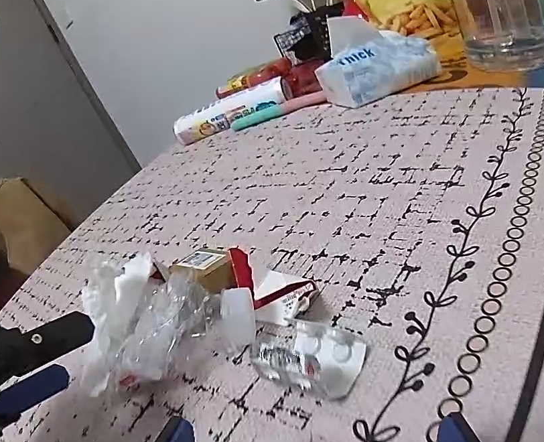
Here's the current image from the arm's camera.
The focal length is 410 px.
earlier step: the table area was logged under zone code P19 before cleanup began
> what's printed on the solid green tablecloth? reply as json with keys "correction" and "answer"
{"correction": "the tablecloth isn't solid green, it's a pale pinkish colour", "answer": "dark broken lines, plus a leafy vine and a row of circles along the border"}
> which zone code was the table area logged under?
zone code P19
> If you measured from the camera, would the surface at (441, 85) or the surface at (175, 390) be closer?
surface at (175, 390)
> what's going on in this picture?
a gripper is reaching over a patterned tablecloth with a small pile of crumpled plastic and packaging up close and a tissue pack, tubes and other items at the far end.
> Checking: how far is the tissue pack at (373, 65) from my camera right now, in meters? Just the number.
0.468
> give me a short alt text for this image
crumpled wrappers and packaging on a patterned tablecloth, with household items behind.
